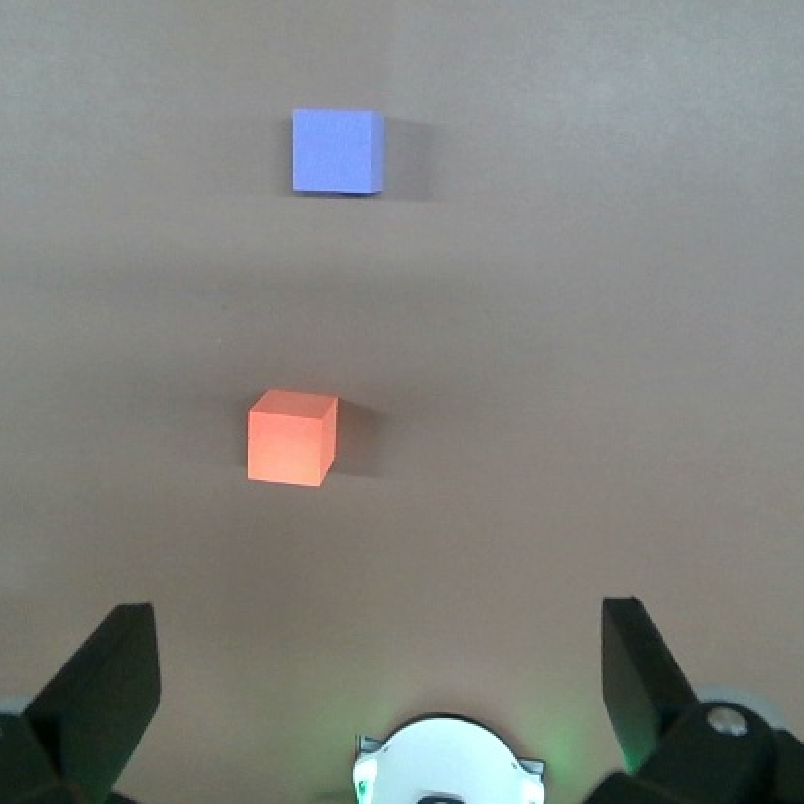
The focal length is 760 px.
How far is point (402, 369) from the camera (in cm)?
66.0
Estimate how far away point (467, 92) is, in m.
0.60
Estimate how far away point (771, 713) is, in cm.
69.5
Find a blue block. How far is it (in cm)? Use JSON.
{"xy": [336, 145], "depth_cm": 56.3}
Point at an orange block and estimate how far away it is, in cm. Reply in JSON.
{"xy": [289, 422], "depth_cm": 61.6}
